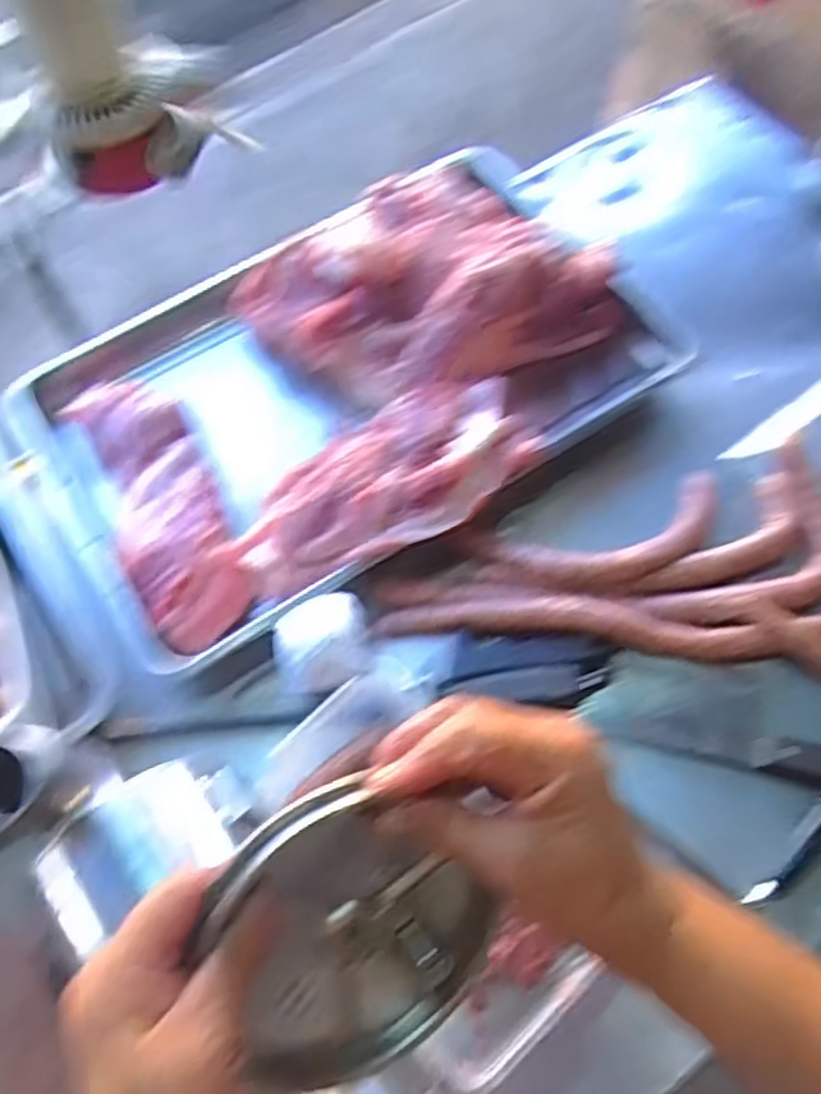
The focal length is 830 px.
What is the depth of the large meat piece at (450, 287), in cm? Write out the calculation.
Opposite edges: (256, 336), (600, 250)
Physical size ~ 35.6 cm
Apparent size = sqrt((600 - 256)**2 + (336 - 250)**2) = 355 px
Distance from the camera = focal length * physical size / apparent size = 830 * 35.6 / 355 = 83.2 cm
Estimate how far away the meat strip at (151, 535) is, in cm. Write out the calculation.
Opposite edges: (108, 382), (213, 646)
Physical size ~ 26.6 cm
Apparent size = sqrt((213 - 108)**2 + (646 - 382)**2) = 284 px
Distance from the camera = focal length * physical size / apparent size = 830 * 26.6 / 284 = 77.7 cm
